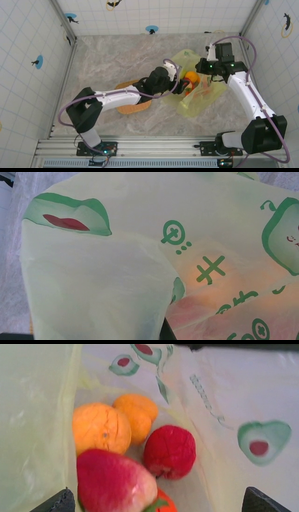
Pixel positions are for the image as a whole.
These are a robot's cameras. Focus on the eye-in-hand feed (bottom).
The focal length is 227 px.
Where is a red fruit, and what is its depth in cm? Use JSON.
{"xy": [168, 451], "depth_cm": 25.2}
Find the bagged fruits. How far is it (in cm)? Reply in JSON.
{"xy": [101, 428], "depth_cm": 21.2}
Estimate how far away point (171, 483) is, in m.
0.30
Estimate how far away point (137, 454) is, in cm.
29.5
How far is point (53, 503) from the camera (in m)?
0.08
